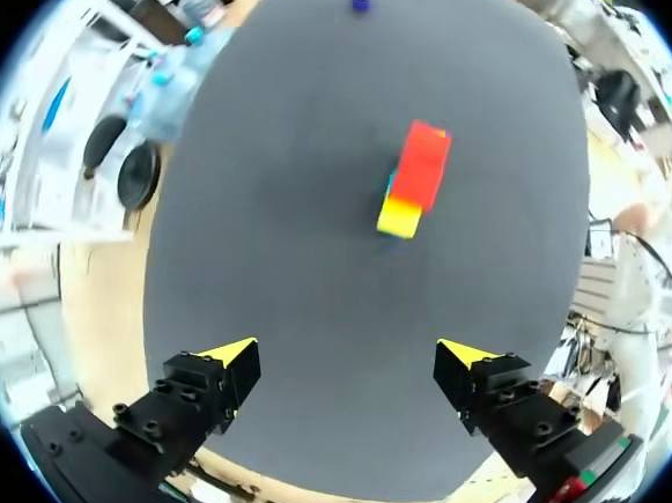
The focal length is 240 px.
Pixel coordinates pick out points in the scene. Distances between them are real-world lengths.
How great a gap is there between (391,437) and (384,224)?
31.6cm

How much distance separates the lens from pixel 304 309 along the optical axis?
28.7cm

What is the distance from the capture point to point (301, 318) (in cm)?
28.7

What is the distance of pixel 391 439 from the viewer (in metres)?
0.280

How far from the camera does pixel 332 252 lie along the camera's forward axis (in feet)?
0.922

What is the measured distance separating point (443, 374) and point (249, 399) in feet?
1.058

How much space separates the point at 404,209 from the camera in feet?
0.607

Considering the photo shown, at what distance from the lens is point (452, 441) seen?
0.269m

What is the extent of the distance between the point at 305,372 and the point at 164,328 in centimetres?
24.4

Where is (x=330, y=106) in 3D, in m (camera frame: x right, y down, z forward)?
(-0.009, -0.187, 0.276)

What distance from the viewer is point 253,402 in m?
0.300

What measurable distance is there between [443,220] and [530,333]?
0.217 m

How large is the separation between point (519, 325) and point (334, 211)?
296 millimetres

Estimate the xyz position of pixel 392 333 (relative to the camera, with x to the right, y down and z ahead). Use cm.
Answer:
(6.8, 9.9, 27.6)

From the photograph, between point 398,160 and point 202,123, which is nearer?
point 398,160

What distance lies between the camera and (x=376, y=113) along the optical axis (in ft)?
0.886

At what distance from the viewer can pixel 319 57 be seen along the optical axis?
0.275 m

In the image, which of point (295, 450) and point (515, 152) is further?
point (295, 450)

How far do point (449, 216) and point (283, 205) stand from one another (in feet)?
0.650

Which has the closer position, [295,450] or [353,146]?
[353,146]

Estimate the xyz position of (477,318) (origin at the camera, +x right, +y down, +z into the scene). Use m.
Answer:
(0.178, 0.085, 0.263)
